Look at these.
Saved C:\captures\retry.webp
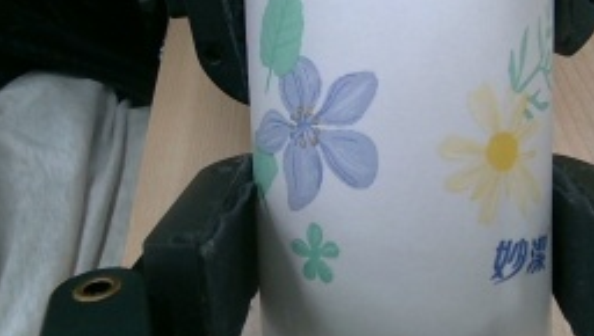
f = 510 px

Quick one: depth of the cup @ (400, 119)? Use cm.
6.7

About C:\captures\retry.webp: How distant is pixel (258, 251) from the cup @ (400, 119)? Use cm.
3.6

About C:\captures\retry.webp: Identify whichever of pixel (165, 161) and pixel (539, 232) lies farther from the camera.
pixel (165, 161)

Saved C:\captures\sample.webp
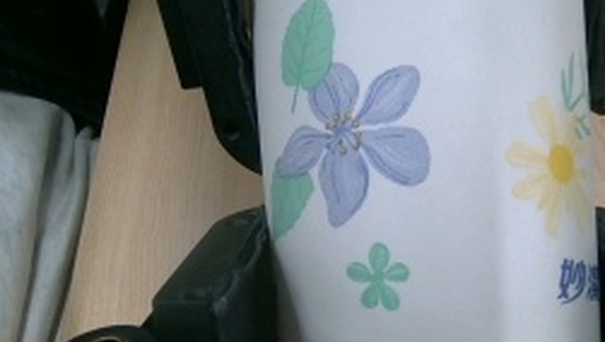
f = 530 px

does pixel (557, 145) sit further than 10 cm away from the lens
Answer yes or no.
no

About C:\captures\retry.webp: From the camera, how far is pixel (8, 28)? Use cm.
30.0

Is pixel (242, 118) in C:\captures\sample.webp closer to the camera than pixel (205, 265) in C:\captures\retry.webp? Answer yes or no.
no

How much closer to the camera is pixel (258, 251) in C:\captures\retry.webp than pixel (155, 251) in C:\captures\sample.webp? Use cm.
13.2

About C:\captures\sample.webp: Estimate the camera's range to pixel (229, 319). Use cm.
6.7

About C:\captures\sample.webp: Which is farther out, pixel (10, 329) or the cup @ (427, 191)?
pixel (10, 329)

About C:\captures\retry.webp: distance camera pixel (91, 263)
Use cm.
24.0

